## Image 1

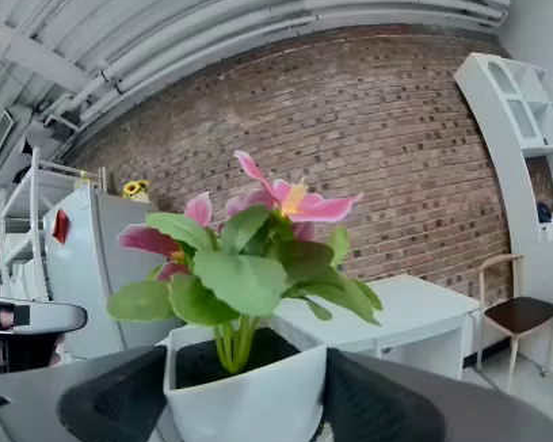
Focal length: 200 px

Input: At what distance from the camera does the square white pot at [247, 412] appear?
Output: 5.4 centimeters.
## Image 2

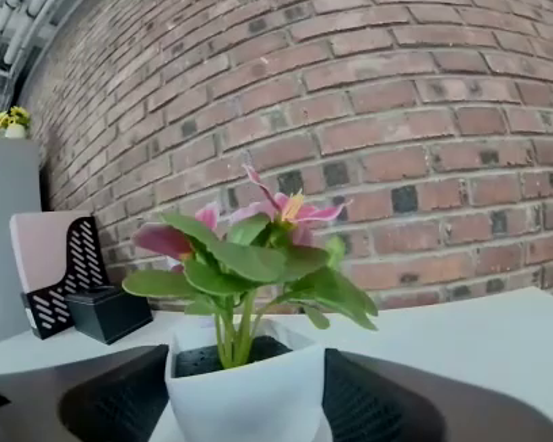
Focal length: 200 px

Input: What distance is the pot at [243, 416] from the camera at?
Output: 5.6 centimeters.
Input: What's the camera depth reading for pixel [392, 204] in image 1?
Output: 114.4 centimeters.
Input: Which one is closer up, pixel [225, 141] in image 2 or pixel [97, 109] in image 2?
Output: Pixel [225, 141] in image 2.
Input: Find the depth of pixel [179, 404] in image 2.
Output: 5.0 centimeters.
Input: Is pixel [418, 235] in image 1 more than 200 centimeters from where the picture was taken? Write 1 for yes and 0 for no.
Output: 0
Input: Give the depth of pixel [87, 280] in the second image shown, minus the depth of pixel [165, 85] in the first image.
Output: -104.6 centimeters.
